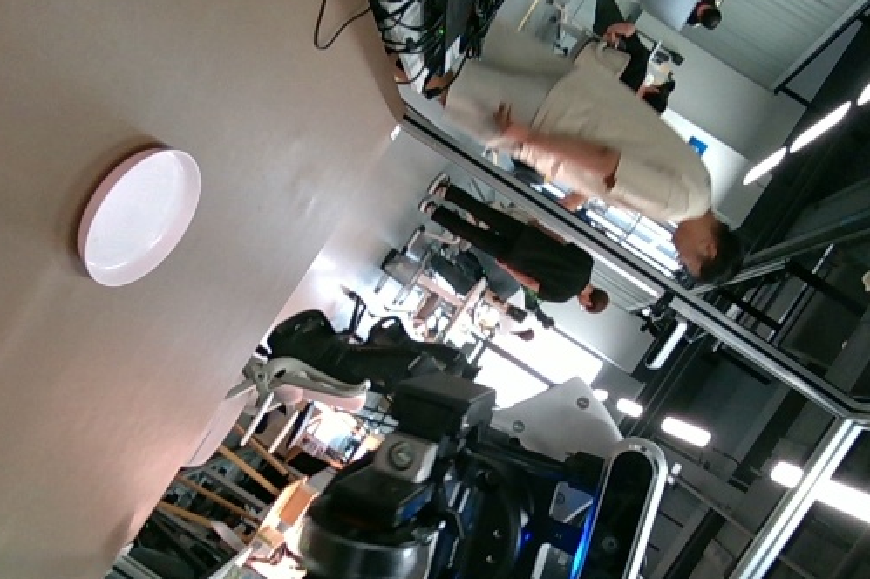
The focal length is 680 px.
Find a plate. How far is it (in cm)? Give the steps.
Location: (140, 211)
Endpoints: (104, 283), (170, 150)
Span in pixels = sqrt((170 - 104)^2 + (283 - 150)^2) = 148 px
Real span: about 18.4 cm
Depth = focal length * real span / span in pixels = 680 * 18.4 / 148 = 84.5 cm
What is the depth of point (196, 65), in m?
0.76
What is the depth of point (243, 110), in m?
0.90
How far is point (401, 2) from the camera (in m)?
1.10
